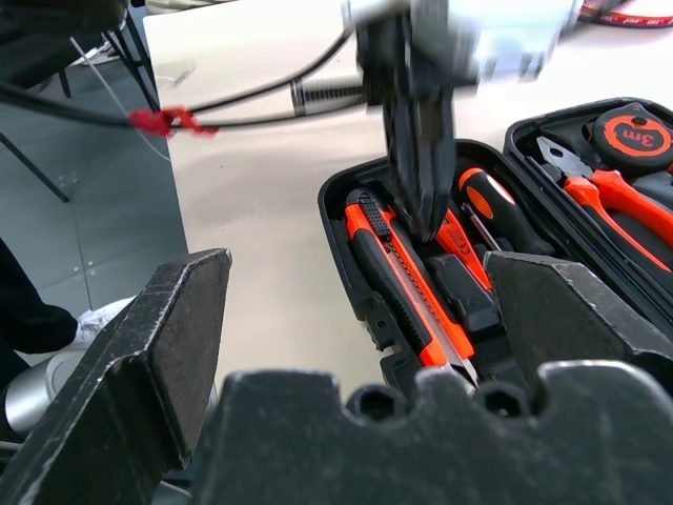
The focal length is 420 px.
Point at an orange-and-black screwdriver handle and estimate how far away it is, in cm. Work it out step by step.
Position in the image: (489, 199)
Edge pixels: (490, 229), (518, 205)
Size in pixels = √((518 - 490)² + (229 - 205)²) = 37 px
Physical size ≈ 2.2 cm
Depth = focal length · physical size / size in pixels = 420 · 2.2 / 37 = 25.0 cm
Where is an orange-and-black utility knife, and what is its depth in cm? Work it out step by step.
Position in the image: (389, 262)
Edge pixels: (387, 302), (429, 278)
Size in pixels = √((429 - 387)² + (302 - 278)²) = 48 px
Physical size ≈ 2.8 cm
Depth = focal length · physical size / size in pixels = 420 · 2.8 / 48 = 24.5 cm
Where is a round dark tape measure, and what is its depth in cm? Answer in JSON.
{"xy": [632, 139], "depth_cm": 28.5}
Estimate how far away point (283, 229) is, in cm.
29.6
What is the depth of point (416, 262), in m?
0.249
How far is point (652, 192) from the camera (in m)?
0.263
